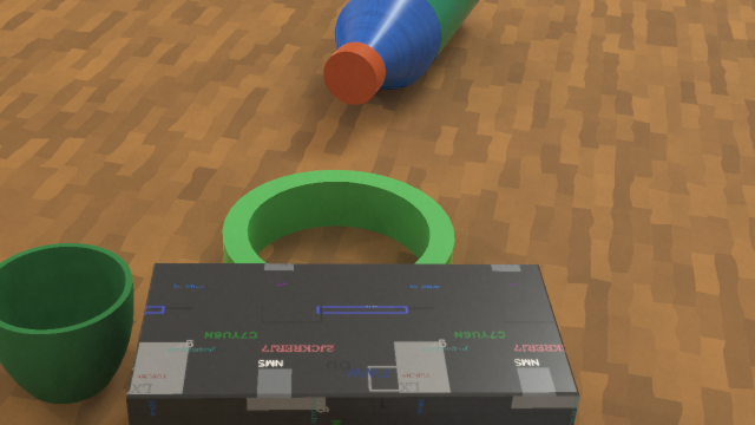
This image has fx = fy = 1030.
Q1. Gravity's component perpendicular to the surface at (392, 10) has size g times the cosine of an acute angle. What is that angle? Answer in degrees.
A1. 31

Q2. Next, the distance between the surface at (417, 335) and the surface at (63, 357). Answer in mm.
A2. 121

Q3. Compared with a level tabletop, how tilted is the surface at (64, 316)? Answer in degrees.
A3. 70

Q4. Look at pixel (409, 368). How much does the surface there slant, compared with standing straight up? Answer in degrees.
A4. 90

